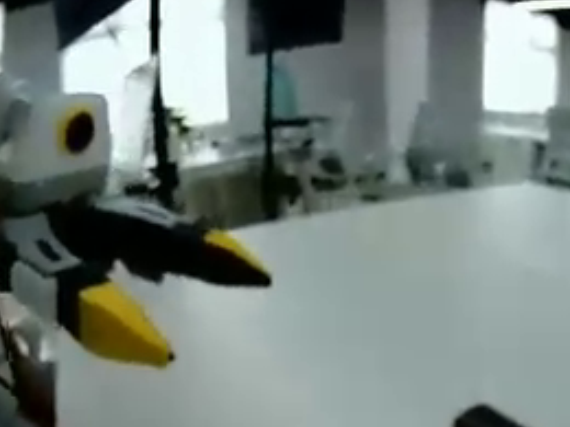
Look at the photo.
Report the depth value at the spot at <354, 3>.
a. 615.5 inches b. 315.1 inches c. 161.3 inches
c
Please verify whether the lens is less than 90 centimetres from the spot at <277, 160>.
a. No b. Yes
a
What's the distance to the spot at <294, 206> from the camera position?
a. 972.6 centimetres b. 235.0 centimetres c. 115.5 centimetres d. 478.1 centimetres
b
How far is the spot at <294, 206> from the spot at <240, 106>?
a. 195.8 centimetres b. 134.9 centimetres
a
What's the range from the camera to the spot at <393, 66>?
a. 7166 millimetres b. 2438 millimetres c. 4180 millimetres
c
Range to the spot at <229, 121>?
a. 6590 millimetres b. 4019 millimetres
b
